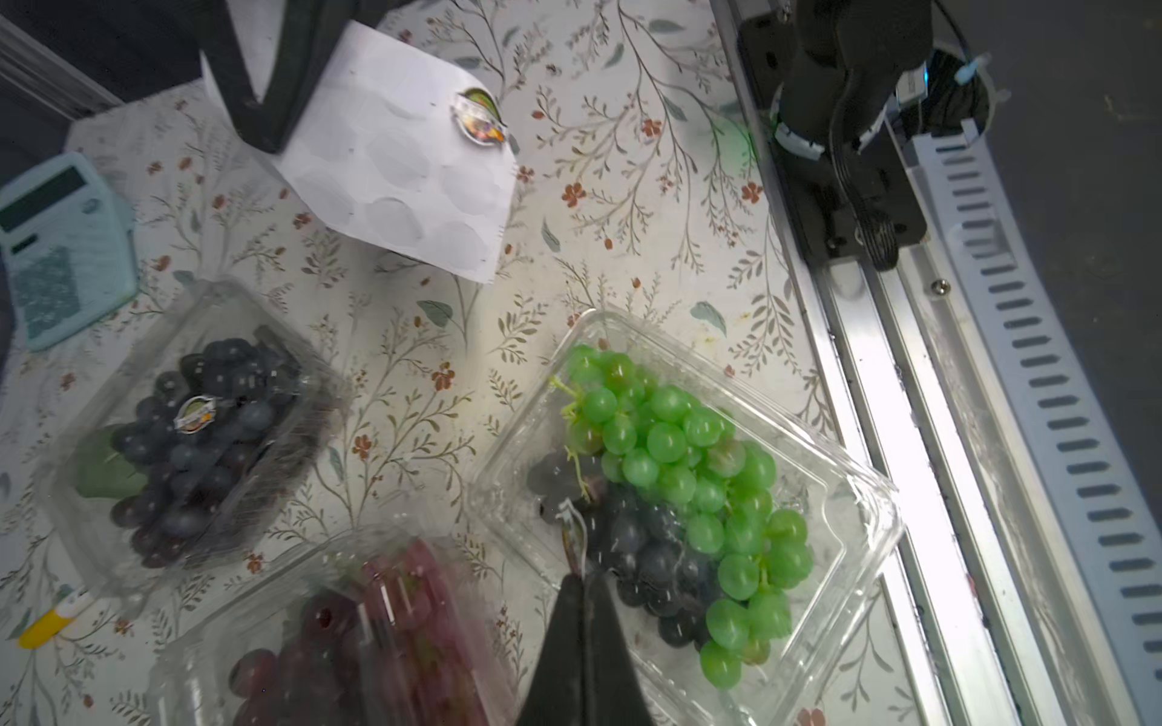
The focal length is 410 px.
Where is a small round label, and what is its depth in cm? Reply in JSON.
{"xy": [200, 409], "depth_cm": 24.5}
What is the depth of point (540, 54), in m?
0.36
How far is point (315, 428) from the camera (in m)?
0.29
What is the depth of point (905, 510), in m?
0.23
